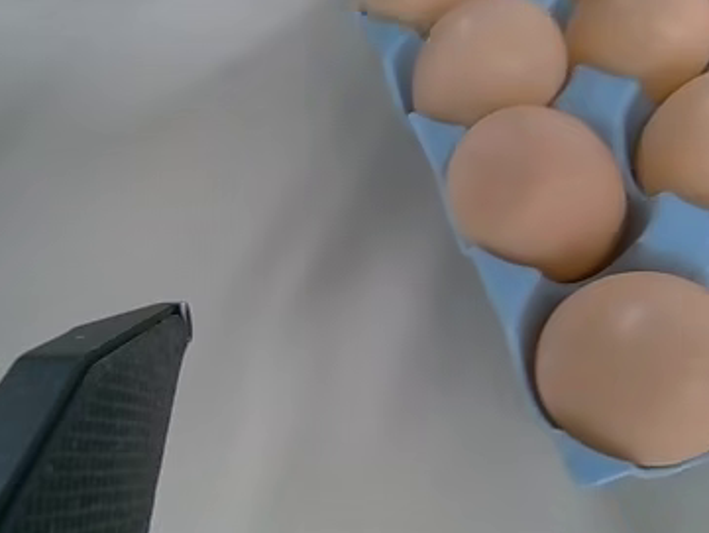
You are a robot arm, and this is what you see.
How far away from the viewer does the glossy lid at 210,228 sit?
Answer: I can't see the glossy lid here.
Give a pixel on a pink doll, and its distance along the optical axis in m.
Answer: I don't see any pink doll in this image.
